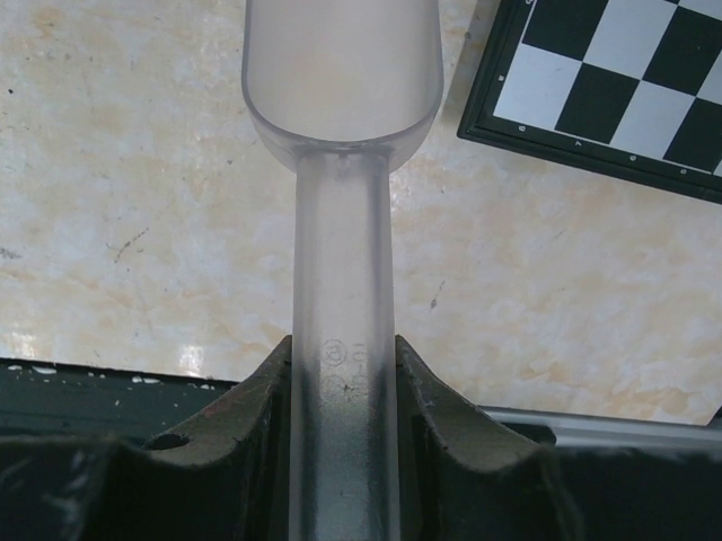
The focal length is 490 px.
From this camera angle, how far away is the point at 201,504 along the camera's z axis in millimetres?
49

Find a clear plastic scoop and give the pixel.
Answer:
[342,68]

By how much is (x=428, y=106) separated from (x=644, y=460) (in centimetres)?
12.0

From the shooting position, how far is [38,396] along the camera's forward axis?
0.330 m

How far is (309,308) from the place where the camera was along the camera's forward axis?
0.115 metres

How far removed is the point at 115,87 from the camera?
248 millimetres

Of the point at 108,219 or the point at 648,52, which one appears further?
the point at 108,219

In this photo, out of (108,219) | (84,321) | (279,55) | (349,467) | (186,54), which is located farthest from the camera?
(84,321)

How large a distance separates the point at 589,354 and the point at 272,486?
35.2 centimetres

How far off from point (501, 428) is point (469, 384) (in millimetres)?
304

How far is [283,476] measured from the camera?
0.090m

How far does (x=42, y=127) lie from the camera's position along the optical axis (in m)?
0.253

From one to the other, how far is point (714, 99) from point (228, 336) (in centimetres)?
32.1

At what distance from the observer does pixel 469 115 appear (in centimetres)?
25.5

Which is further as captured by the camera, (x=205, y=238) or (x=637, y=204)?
(x=637, y=204)

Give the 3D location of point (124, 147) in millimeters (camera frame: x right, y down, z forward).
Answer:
(-128, -67, 263)

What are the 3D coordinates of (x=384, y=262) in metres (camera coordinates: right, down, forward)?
(0.006, -0.002, 0.119)

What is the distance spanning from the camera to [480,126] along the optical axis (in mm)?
258
